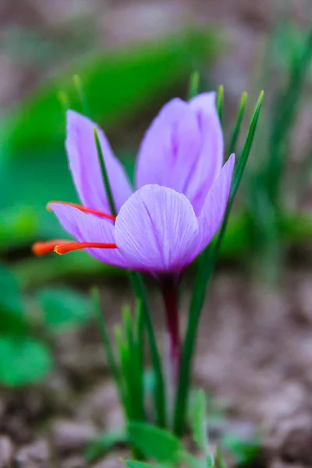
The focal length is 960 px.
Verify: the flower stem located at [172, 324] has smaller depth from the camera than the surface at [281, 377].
yes
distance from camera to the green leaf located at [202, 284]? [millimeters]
approx. 261 millimeters
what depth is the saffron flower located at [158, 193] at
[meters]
approx. 0.230 meters
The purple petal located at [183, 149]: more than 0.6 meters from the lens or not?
no
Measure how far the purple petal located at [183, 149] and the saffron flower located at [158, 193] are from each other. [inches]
approx. 1.4 inches
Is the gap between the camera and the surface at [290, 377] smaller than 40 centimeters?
yes
